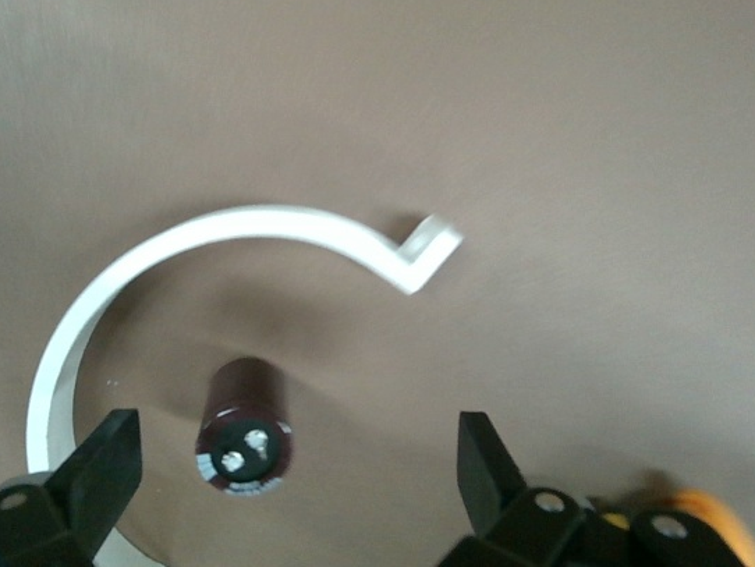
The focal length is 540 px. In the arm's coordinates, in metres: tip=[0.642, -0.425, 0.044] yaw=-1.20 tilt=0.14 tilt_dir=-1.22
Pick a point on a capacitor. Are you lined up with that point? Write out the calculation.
Capacitor: at (243, 432)
Spot straight below the gripper: (299, 441)
Error right in the picture ≈ -0.016 m
Error up in the picture ≈ 0.005 m
Picture right, in the arm's axes = (cos(yaw), sin(yaw)) = (cos(-1.20), sin(-1.20)) = (0.362, -0.932)
Picture up, in the arm's axes = (-sin(yaw), cos(yaw)) = (0.932, 0.362)
Move = error right × picture right + error up × picture up = -0.016 × (0.362, -0.932) + 0.005 × (0.932, 0.362) = (-0.001, 0.017) m
Target = tip + move = (0.642, -0.425) + (-0.001, 0.017) = (0.641, -0.408) m
Length of the move = √((-0.001)² + 0.017²) = 0.017 m
Lined up (within 0.02 m)? 0.017 < 0.02, so yes
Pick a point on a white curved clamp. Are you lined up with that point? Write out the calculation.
White curved clamp: at (231, 234)
Spot straight below the gripper: (299, 441)
Error right in the picture ≈ -0.018 m
Error up in the picture ≈ 0.063 m
Picture right, in the arm's axes = (cos(yaw), sin(yaw)) = (cos(-1.20), sin(-1.20)) = (0.362, -0.932)
Picture up, in the arm's axes = (-sin(yaw), cos(yaw)) = (0.932, 0.362)
Move = error right × picture right + error up × picture up = -0.018 × (0.362, -0.932) + 0.063 × (0.932, 0.362) = (0.052, 0.040) m
Target = tip + move = (0.642, -0.425) + (0.052, 0.040) = (0.694, -0.385) m
Length of the move = √(0.052² + 0.040²) = 0.066 m
Lined up (within 0.02 m)? 0.066 ≥ 0.02, so no
